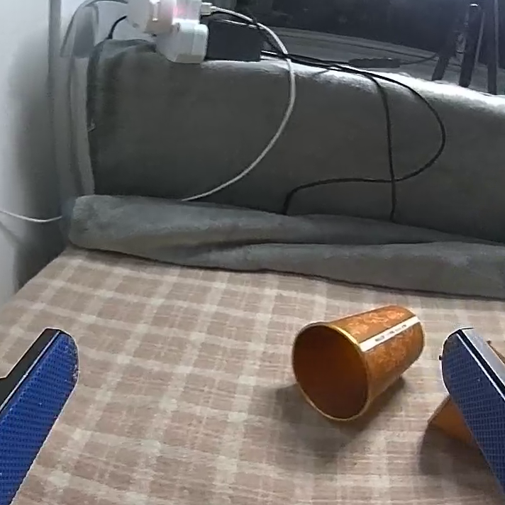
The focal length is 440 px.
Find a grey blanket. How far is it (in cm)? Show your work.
Location: (357, 250)
Edges: (293, 273), (299, 216)
Apparent size = sqrt((299 - 293)^2 + (273 - 216)^2) = 57 px
True size: about 5.7 cm
Depth = focal length * true size / apparent size = 440 * 5.7 / 57 = 44.0 cm
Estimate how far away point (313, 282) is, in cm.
42.7
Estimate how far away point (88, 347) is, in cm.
31.3
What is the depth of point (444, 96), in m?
0.40
